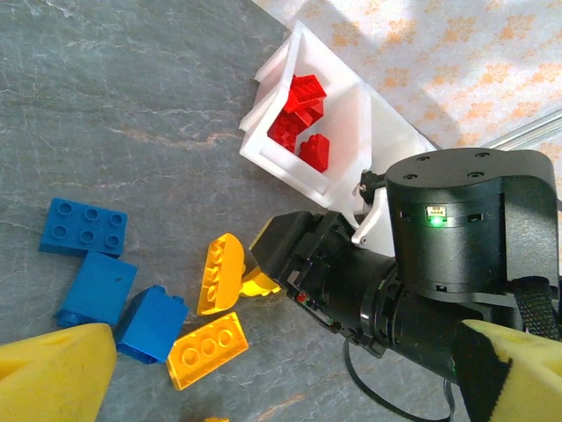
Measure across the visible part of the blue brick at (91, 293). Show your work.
Real size ≈ 3.1 cm
Opposite edges: (72, 286), (123, 306)
Size in pixels = √((123 − 72)² + (306 − 286)²) = 55 px
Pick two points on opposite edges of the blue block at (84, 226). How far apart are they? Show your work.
Real size ≈ 3.3 cm
Opposite edges: (79, 254), (88, 205)
Size in pixels = √((88 − 79)² + (254 − 205)²) = 50 px
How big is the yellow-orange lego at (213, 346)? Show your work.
Real size ≈ 6.6 cm
Opposite edges: (168, 370), (243, 331)
Size in pixels = √((243 − 168)² + (370 − 331)²) = 85 px
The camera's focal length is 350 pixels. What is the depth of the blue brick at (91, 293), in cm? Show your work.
Depth = focal length × real size ÷ size in pixels = 350 × 3.1 ÷ 55 = 19.7 cm
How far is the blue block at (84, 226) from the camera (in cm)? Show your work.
Depth = focal length × real size ÷ size in pixels = 350 × 3.3 ÷ 50 = 23.1 cm
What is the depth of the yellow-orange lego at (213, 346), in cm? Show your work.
Depth = focal length × real size ÷ size in pixels = 350 × 6.6 ÷ 85 = 27.2 cm
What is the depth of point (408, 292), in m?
0.197
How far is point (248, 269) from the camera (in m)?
0.323
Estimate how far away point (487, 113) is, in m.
0.742
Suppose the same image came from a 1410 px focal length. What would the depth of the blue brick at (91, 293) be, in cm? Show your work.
Depth = focal length × real size ÷ size in pixels = 1410 × 3.1 ÷ 55 = 79.5 cm
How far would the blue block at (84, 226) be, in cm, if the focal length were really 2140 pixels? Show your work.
Depth = focal length × real size ÷ size in pixels = 2140 × 3.3 ÷ 50 = 141.2 cm
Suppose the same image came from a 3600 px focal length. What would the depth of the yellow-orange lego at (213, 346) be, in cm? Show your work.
Depth = focal length × real size ÷ size in pixels = 3600 × 6.6 ÷ 85 = 279.5 cm
